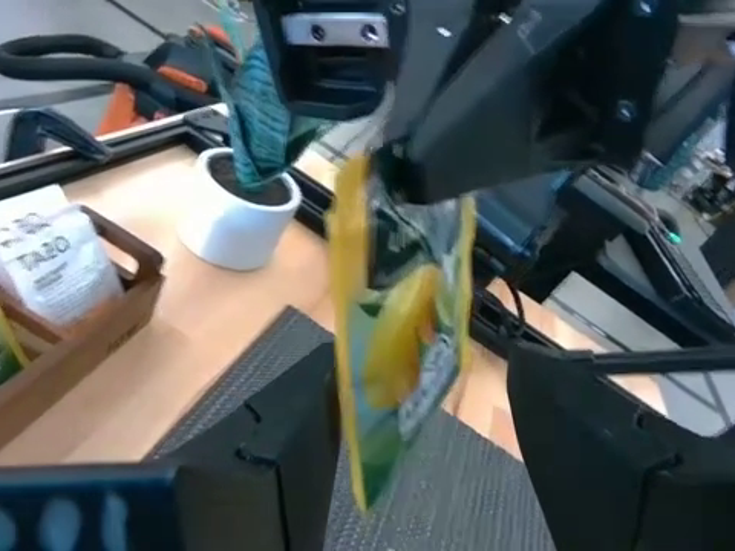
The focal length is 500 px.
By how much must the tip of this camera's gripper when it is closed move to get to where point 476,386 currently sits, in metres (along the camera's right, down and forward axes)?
(0.100, 0.096, 0.404)

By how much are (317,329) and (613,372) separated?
0.33 m

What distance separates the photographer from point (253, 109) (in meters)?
0.38

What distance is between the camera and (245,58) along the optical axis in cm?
34.8

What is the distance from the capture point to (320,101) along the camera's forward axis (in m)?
0.19

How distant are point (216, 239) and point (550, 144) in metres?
0.37

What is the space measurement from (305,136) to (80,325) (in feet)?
0.72

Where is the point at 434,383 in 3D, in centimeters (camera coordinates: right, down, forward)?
(1.5, 2.4, 11.2)

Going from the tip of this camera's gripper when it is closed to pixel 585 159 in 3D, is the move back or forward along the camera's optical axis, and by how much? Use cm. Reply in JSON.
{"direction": "forward", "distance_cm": 2.2}

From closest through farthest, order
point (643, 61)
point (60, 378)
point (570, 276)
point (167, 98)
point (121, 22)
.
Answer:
point (643, 61), point (60, 378), point (570, 276), point (167, 98), point (121, 22)

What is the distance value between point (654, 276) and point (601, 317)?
11.6 centimetres

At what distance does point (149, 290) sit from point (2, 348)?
90 mm

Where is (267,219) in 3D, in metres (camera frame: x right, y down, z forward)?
(-0.088, -0.049, 0.440)

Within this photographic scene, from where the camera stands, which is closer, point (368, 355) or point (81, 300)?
point (368, 355)

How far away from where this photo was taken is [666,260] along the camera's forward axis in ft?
2.81

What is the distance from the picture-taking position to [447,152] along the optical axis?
0.297 ft

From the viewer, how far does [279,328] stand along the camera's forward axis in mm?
441

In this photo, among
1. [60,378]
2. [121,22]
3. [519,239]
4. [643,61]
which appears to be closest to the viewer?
[643,61]

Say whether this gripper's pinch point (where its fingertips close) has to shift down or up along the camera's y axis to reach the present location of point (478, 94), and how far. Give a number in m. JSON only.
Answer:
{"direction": "up", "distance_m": 0.055}

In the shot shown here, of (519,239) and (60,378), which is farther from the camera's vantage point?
(519,239)

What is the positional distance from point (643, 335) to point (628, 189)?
270 millimetres

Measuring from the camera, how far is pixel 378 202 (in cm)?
8.4

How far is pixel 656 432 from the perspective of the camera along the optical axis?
6.6cm

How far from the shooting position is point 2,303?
0.28 m

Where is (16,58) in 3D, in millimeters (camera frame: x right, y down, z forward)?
(-1008, -622, 1456)

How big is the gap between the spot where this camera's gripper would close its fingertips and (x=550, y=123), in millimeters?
65

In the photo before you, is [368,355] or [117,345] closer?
[368,355]
